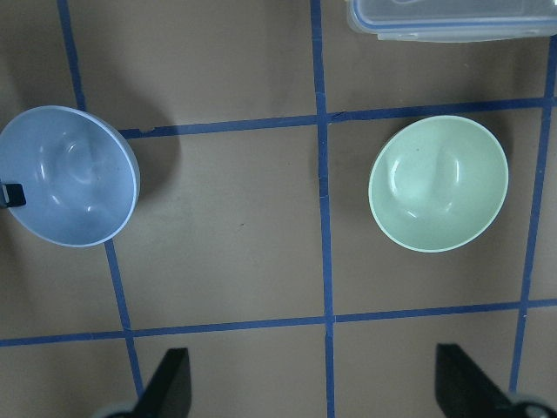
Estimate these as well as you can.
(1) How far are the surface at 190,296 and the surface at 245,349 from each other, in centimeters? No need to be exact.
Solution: Roughly 10 centimeters in a straight line.
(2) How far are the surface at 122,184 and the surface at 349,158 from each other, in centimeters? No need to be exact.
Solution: Roughly 24 centimeters in a straight line.
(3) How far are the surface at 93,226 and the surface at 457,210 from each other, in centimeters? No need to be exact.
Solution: Roughly 38 centimeters in a straight line.
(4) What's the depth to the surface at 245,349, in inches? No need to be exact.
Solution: It's about 20 inches away.
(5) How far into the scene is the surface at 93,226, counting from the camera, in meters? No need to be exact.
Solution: Estimated at 0.41 meters.
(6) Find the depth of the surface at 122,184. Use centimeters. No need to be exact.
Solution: Its depth is about 42 centimeters.
